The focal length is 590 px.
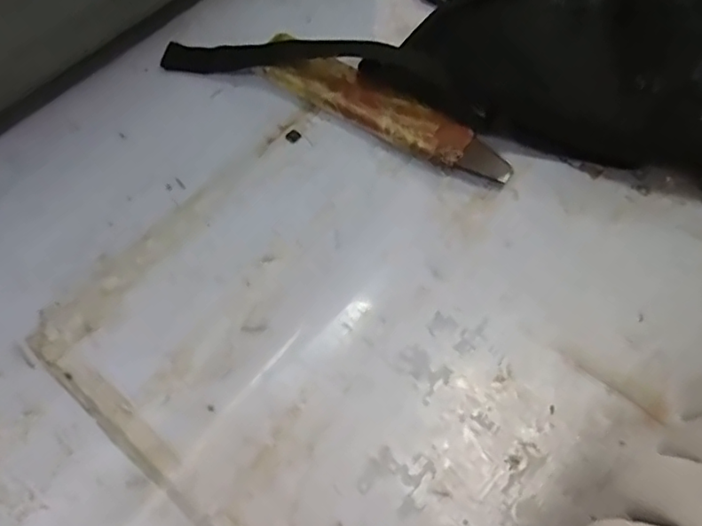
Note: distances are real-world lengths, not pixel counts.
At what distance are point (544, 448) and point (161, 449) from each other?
192 millimetres

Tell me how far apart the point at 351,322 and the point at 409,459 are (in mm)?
78

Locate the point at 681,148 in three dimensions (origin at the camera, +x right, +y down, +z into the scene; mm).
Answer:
(199, -69, 354)

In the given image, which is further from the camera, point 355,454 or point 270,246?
point 270,246

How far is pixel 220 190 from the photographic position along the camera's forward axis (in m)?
0.366

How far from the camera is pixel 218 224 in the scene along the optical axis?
1.162 feet

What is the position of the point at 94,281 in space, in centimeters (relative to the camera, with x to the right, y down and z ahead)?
(-14.7, 1.1, 33.5)

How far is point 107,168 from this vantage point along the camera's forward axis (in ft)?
1.207

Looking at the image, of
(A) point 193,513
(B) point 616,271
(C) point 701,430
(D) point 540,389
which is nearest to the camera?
(C) point 701,430

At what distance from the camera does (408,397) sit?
12.22 inches

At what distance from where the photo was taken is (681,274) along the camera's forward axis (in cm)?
34.6

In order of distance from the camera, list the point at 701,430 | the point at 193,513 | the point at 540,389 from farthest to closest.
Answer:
1. the point at 540,389
2. the point at 193,513
3. the point at 701,430

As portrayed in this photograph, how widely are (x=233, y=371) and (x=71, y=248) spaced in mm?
125

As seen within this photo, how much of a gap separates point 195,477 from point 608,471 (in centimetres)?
20.2

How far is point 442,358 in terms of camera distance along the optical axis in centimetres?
31.9

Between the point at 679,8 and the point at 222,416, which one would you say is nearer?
the point at 222,416

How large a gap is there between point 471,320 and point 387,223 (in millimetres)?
76

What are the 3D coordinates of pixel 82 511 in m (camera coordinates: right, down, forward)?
(-0.129, 0.119, 0.283)

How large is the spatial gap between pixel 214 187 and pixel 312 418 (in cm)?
15.6

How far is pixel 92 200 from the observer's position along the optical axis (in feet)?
1.173

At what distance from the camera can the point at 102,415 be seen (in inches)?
11.93

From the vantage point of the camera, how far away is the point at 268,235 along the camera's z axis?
35.1cm

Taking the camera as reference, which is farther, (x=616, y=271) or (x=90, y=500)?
(x=616, y=271)
